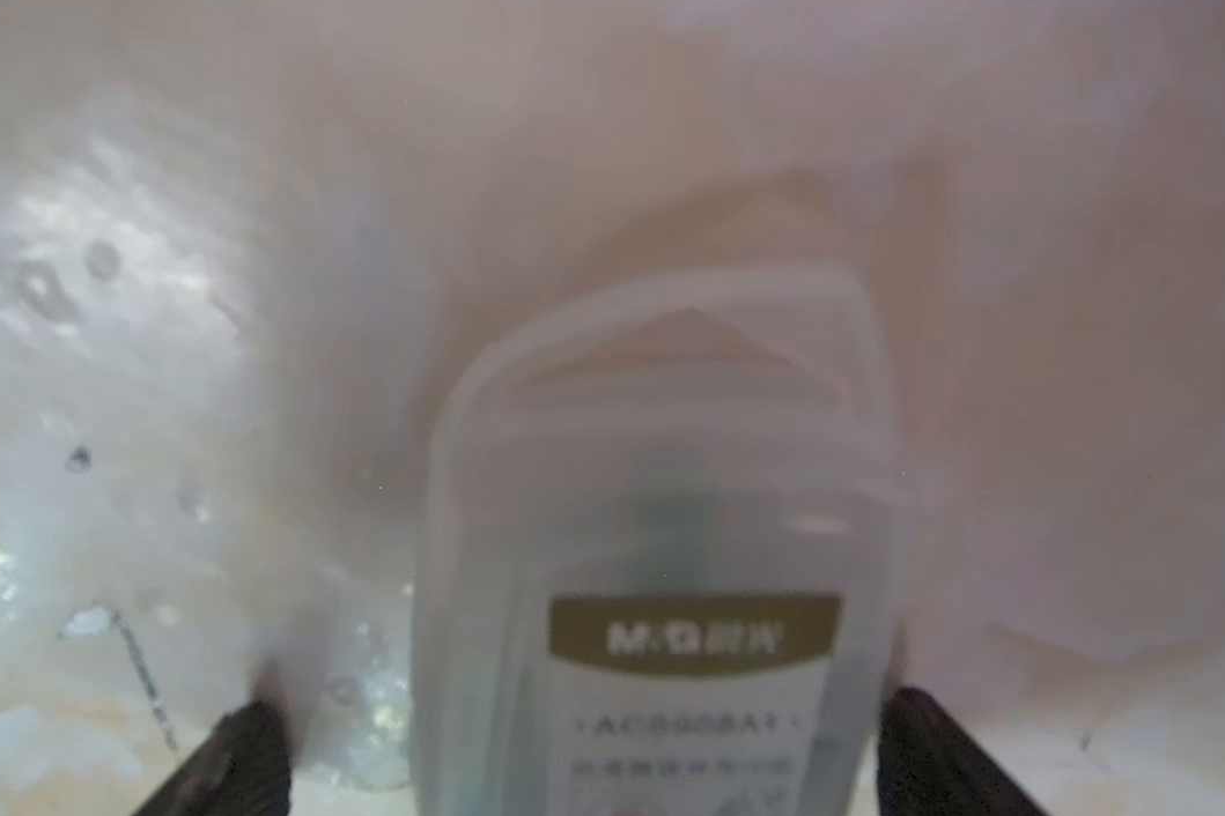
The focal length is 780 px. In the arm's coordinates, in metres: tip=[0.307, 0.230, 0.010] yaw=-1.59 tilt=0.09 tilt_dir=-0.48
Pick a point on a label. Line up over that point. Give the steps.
Label: at (684, 680)
Where the gripper would land: (590, 753)
Offset right in the picture: about 0.007 m
Offset up in the picture: about 0.027 m
Picture right, in the arm's axes = (cos(yaw), sin(yaw)) = (cos(-1.59), sin(-1.59)) = (-0.019, -1.000)
Picture up, in the arm's axes = (-sin(yaw), cos(yaw)) = (1.000, -0.019)
Move = offset right * picture right + offset up * picture up = 0.007 * (-0.019, -1.000) + 0.027 * (1.000, -0.019) = (0.027, -0.008) m
Goal = tip + move = (0.307, 0.230) + (0.027, -0.008) = (0.334, 0.222) m
Distance to move = sqrt(0.027^2 + (-0.008)^2) = 0.028 m
Lined up before moving (within 0.02 m)? 0.028 >= 0.02, so no
